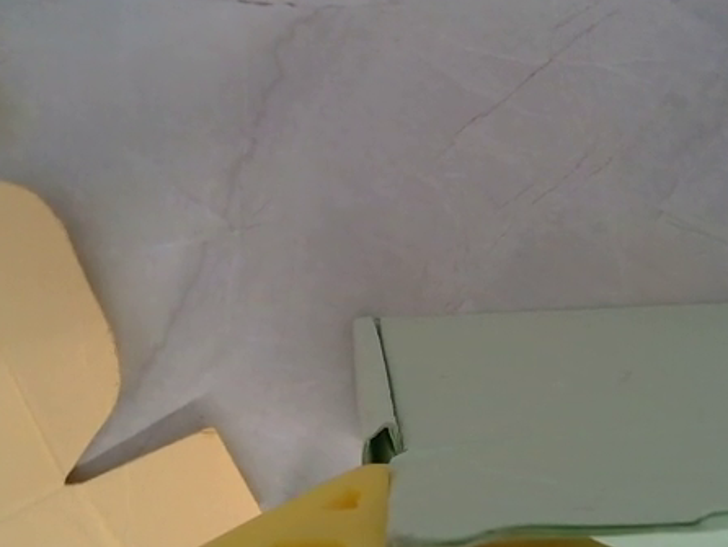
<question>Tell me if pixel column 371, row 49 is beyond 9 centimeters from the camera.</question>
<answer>Yes.</answer>
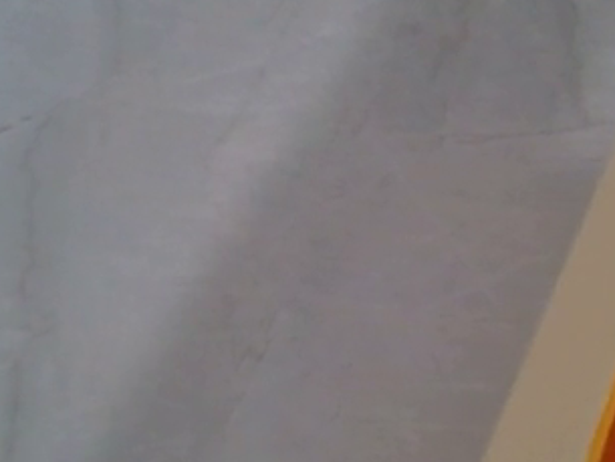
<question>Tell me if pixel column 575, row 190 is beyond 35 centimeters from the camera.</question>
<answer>No.</answer>
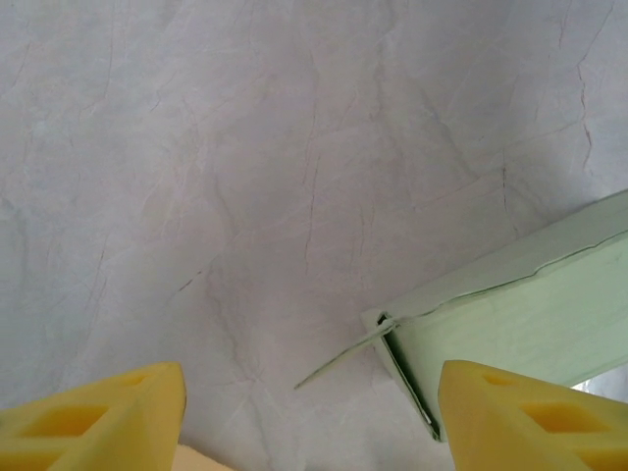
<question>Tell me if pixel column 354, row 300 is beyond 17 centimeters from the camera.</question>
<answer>Yes.</answer>
